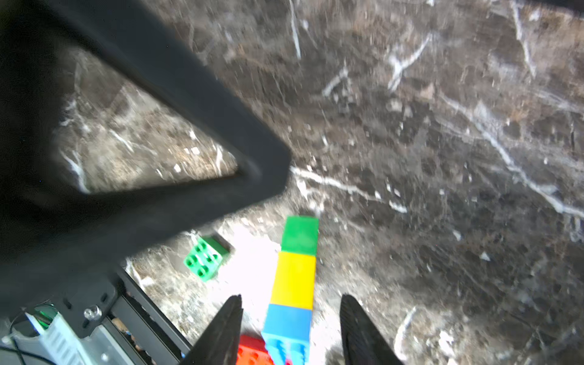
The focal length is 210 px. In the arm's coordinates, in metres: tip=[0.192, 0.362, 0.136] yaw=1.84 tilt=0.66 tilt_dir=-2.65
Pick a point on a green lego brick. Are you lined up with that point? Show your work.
Green lego brick: at (301, 240)
Spot straight below the gripper: (310, 261)
Offset right in the image ≈ -0.005 m
Offset up in the image ≈ 0.022 m
Image right, in the arm's axes = (cos(yaw), sin(yaw)) = (cos(1.84), sin(1.84)) = (-0.266, 0.964)
Image up, in the arm's axes = (-sin(yaw), cos(yaw)) = (-0.964, -0.266)
Move = offset right × image right + offset up × image up = -0.005 × (-0.266, 0.964) + 0.022 × (-0.964, -0.266) = (-0.020, -0.011) m
Goal = tip + move = (0.192, 0.362) + (-0.020, -0.011) = (0.172, 0.351) m
Length of the move = √((-0.020)² + (-0.011)²) = 0.023 m
Lined up (within 0.02 m)? 0.023 ≥ 0.02, so no
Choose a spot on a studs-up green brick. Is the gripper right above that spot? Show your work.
Studs-up green brick: at (203, 260)
Spot straight below the gripper: (310, 261)
Offset right in the image ≈ -0.111 m
Offset up in the image ≈ 0.000 m
Image right, in the arm's axes = (cos(yaw), sin(yaw)) = (cos(1.84), sin(1.84)) = (-0.266, 0.964)
Image up, in the arm's axes = (-sin(yaw), cos(yaw)) = (-0.964, -0.266)
Move = offset right × image right + offset up × image up = -0.111 × (-0.266, 0.964) + 0.000 × (-0.964, -0.266) = (0.030, -0.107) m
Goal = tip + move = (0.192, 0.362) + (0.030, -0.107) = (0.222, 0.255) m
Length of the move = √(0.030² + (-0.107)²) = 0.111 m
Lined up (within 0.02 m)? 0.111 ≥ 0.02, so no
